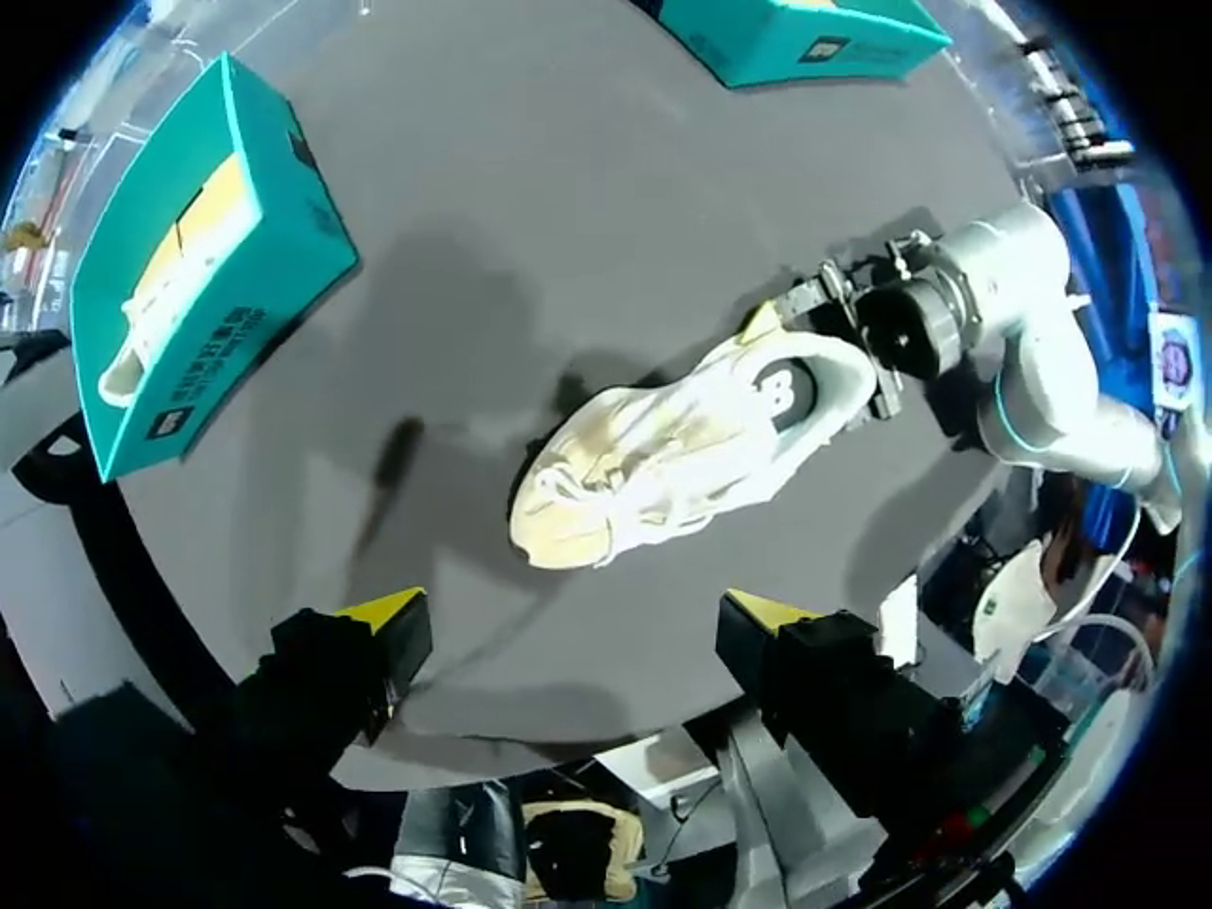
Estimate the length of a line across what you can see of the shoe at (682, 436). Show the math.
Actual size ≈ 9.3 cm
Edge pixels: (657, 388), (723, 512)
Apparent size = sqrt((723 - 657)^2 + (512 - 388)^2) = 140 px
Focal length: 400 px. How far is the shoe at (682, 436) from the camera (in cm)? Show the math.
Depth = focal length * actual size / apparent size = 400 * 9.3 / 140 = 26.6 cm
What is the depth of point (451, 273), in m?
0.294
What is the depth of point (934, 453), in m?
0.354
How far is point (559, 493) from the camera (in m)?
0.267
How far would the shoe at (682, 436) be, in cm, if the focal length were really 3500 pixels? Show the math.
Depth = focal length * actual size / apparent size = 3500 * 9.3 / 140 = 232.5 cm
